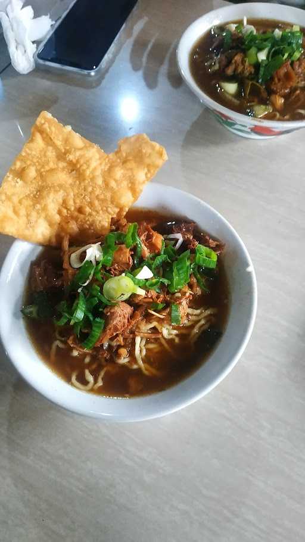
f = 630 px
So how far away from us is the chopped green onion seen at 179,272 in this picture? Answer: 41.3 cm
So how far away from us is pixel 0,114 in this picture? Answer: 55.2 cm
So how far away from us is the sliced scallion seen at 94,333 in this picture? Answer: 40.0 cm
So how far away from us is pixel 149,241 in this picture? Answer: 42.8 cm
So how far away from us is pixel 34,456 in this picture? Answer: 39.4 cm
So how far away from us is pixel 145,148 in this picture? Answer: 42.7 cm
